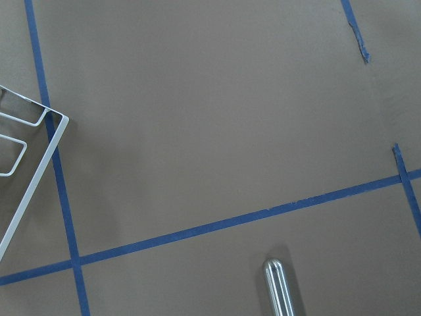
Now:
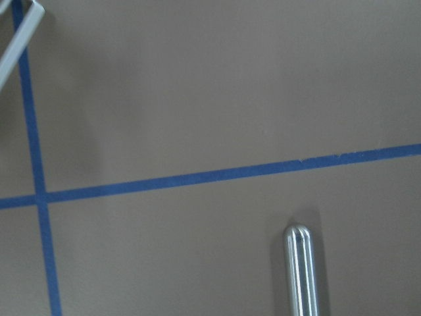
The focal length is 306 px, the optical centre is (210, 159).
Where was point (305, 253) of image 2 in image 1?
[281, 280]
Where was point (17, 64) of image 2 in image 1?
[51, 160]
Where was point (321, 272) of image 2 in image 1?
[296, 294]
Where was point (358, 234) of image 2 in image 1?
[319, 261]
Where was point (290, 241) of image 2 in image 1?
[268, 272]
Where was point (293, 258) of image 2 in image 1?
[272, 285]
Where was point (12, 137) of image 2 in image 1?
[50, 216]
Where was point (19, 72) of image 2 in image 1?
[53, 166]
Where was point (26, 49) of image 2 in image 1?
[57, 148]
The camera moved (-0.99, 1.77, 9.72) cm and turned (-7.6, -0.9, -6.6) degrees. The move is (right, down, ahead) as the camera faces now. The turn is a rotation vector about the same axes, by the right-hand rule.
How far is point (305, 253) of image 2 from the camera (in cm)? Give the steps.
Same point in image 1: (281, 280)
Lens distortion: small
Corrected for the turn = (281, 280) rotated by (7.6, 0.9, 6.6) degrees = (271, 243)
Parallax in x = 271 − 305 = -34 px
Pixels from centre = 271 − 210 = 61 px
Depth = (focal length × move right − pixels from centre × move ahead) / parallax = (306 × (-0.99) − 61 × 9.72) / (-34) = (-302.94 − 592.92) / (-34) = -895.86 / (-34) = 26.3 cm
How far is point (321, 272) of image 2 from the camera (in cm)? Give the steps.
Same point in image 1: (296, 294)
Lens distortion: small
Corrected for the turn = (296, 294) rotated by (7.6, 0.9, 6.6) degrees = (284, 257)
Parallax in x = 284 − 321 = -37 px
Pixels from centre = 284 − 210 = 74 px
Depth = (focal length × move right − pixels from centre × move ahead) / parallax = (306 × (-0.99) − 74 × 9.72) / (-37) = (-302.94 − 719.28) / (-37) = -1022.22 / (-37) = 27.6 cm
